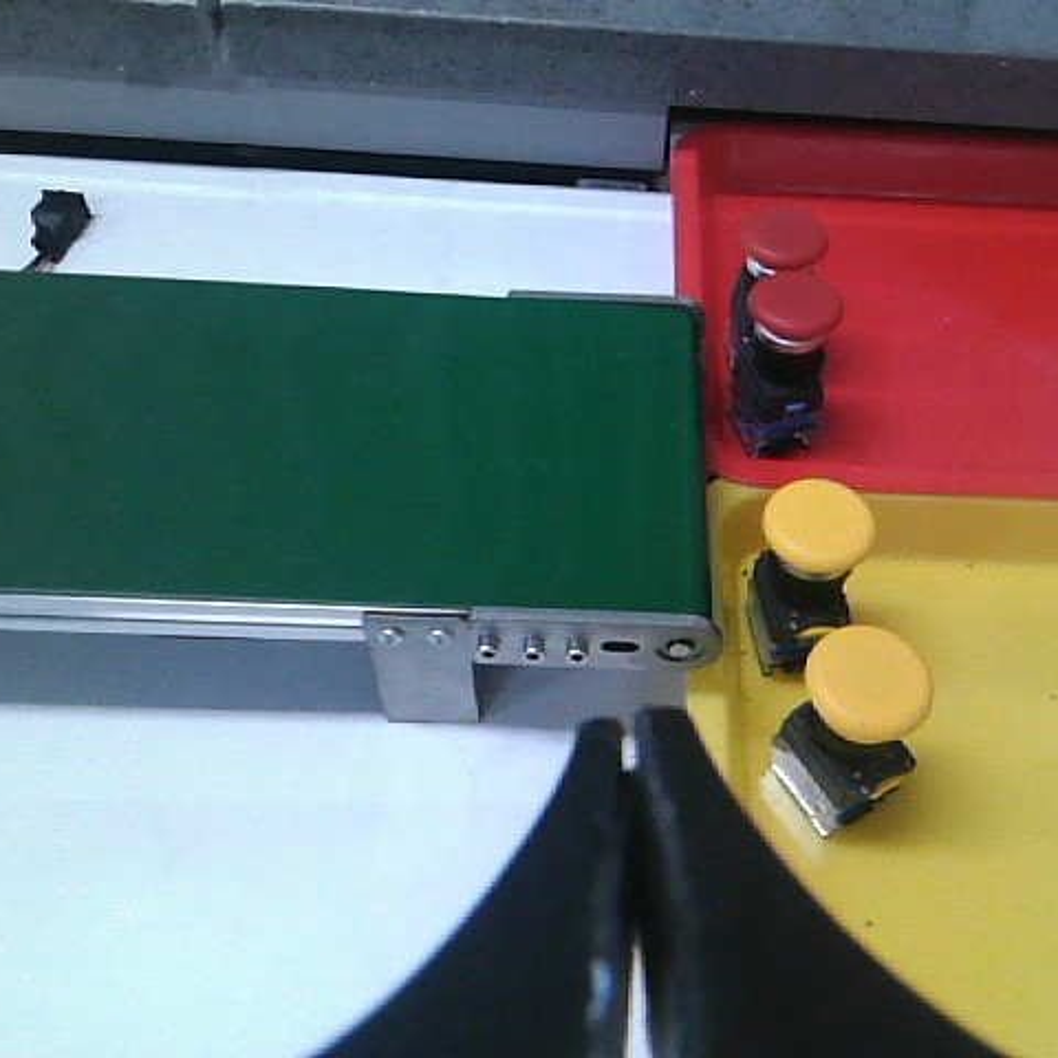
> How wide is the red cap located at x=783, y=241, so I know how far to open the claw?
About 1.4 inches.
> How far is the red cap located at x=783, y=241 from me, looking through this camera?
About 17.6 inches.
